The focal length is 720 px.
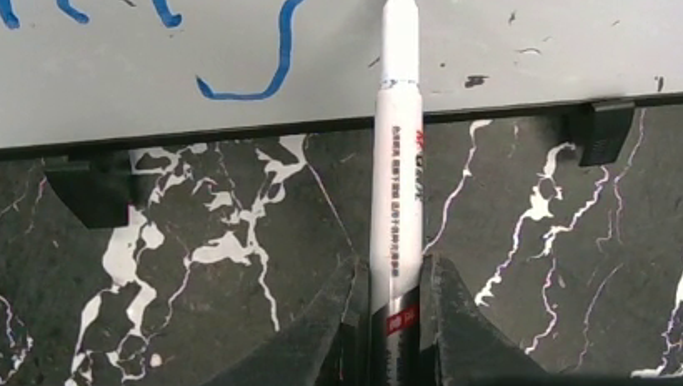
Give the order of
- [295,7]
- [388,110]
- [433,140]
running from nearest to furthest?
[388,110] < [295,7] < [433,140]

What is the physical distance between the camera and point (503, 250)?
252 millimetres

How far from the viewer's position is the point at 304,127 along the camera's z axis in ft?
0.72

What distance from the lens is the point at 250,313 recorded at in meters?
0.25

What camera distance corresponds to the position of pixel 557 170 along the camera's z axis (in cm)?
24.8

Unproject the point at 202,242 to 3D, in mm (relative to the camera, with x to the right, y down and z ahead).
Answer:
(-46, 16, 250)

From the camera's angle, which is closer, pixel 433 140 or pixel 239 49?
pixel 239 49

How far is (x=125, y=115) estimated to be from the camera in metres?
0.21

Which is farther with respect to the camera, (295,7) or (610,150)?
(610,150)

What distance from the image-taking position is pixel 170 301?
0.25 meters

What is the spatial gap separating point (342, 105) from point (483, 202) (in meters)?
0.07

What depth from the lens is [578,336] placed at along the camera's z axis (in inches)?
10.11

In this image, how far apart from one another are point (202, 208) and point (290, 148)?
0.04 metres

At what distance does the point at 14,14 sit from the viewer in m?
0.17

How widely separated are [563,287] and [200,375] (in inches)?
5.18

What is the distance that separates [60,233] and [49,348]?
40mm

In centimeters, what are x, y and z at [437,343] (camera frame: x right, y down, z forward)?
(1.3, 2.0, 9.5)

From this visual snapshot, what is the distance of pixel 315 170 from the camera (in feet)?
0.81

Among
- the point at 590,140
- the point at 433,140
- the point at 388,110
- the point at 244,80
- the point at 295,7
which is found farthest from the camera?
the point at 433,140

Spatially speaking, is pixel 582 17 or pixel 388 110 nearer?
pixel 388 110

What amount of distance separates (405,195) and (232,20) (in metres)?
0.07

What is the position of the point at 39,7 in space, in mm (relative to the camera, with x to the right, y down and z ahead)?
(-67, -41, 170)

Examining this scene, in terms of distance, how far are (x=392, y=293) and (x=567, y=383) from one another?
3.98 inches
